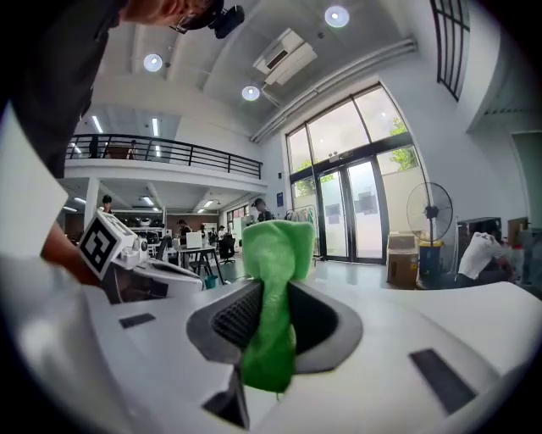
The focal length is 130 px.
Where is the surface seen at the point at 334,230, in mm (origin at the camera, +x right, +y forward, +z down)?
(1476, 3085, 382)

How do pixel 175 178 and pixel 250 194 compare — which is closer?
pixel 175 178

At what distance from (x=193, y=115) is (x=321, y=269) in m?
5.797

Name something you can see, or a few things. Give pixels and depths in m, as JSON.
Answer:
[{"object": "cloth", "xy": [273, 288], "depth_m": 0.096}]

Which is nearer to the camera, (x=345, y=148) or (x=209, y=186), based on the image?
(x=345, y=148)

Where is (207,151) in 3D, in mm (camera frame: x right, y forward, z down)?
(-2183, 3545, -2041)

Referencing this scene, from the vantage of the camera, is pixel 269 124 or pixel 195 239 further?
pixel 269 124

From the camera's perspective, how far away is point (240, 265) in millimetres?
3483

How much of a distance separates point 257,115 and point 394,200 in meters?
5.328

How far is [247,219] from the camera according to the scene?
4.859m

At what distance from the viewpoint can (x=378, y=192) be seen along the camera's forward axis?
7.547 feet

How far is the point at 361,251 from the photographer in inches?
101.48

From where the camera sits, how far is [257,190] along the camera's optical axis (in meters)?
4.563

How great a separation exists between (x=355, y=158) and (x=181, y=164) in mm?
4484

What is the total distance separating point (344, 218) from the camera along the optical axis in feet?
9.486

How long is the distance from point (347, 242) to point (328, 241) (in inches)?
20.71

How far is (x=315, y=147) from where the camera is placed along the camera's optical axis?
11.492ft

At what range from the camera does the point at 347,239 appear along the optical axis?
2802 mm
